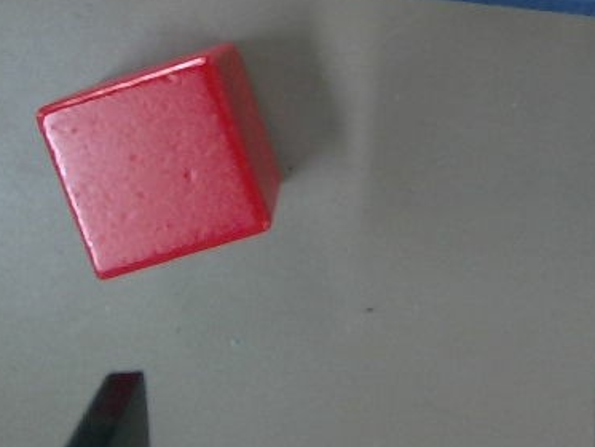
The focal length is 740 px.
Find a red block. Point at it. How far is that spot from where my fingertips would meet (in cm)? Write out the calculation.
Where the fingertips would meet: at (367, 383), depth ≈ 16.0 cm
Red block: at (161, 157), depth ≈ 19.1 cm
Ahead = object depth - fingertip depth = 19.1 - 16.0 = 3.1 cm
Right of the fingertips ≈ -5.1 cm
Down from the fingertips ≈ -4.7 cm
Total distance = sqrt(ahead^2 + right^2 + down^2) = sqrt(3.1^2 + (-5.1)^2 + (-4.7)^2) = 7.6 cm
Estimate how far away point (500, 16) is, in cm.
23.0
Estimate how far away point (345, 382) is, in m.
0.25
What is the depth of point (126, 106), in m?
0.19
